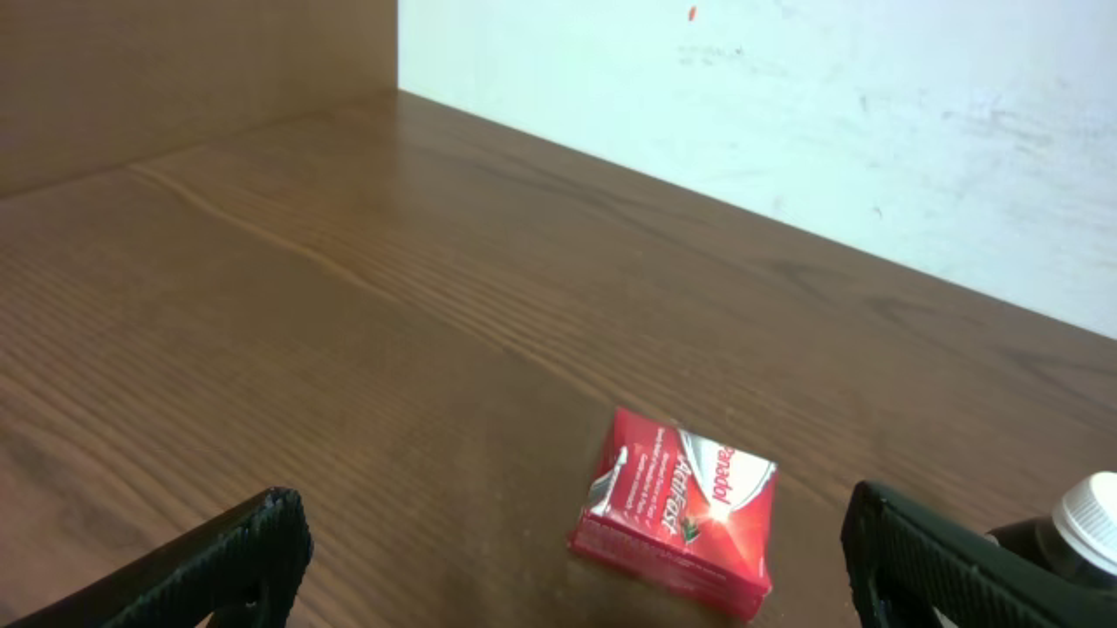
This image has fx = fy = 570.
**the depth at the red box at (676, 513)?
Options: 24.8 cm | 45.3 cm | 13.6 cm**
24.8 cm

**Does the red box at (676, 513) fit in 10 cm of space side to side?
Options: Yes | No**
Yes

